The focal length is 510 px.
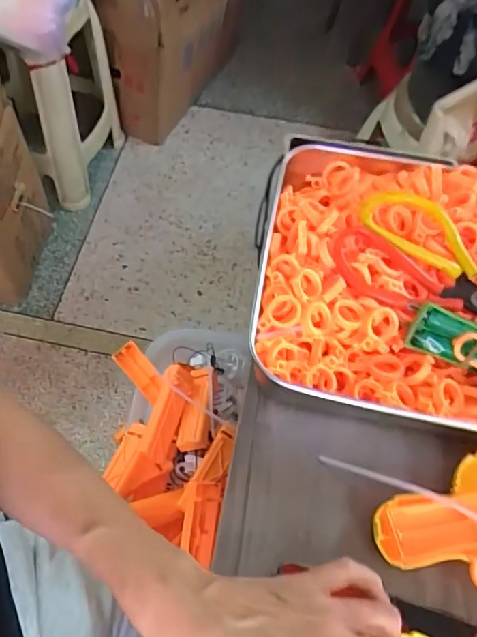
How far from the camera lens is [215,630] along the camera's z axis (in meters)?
0.230

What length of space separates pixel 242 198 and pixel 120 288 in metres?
0.477

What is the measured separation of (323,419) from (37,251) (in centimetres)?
109.5

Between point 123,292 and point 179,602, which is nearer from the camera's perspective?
point 179,602

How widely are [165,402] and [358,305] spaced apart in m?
0.248

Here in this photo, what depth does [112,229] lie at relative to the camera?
1.410 m

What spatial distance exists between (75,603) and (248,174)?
1.390 m

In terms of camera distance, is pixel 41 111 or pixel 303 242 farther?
pixel 41 111

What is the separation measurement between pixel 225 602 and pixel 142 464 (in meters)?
0.296

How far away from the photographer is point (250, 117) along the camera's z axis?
1.768 metres

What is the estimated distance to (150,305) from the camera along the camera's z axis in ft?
4.200

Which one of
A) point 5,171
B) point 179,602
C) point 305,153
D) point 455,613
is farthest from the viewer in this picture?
point 5,171

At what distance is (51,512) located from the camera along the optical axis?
275 mm

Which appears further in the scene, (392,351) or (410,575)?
(392,351)

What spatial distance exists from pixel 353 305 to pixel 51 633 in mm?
349

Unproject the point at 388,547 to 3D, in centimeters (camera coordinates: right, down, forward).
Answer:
(9.6, 15.1, 32.3)

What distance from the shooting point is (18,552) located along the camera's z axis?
0.374 meters

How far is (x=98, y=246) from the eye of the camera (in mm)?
1361

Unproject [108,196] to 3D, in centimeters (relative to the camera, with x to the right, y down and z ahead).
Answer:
(-37.7, -32.6, 146.4)

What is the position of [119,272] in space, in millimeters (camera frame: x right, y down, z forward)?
(-317, -108, 1317)

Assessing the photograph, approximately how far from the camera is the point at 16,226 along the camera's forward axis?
117.2cm

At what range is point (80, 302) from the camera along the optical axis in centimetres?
125.8

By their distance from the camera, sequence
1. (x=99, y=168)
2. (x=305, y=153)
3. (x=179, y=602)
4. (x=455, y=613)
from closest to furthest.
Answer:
(x=179, y=602), (x=455, y=613), (x=305, y=153), (x=99, y=168)
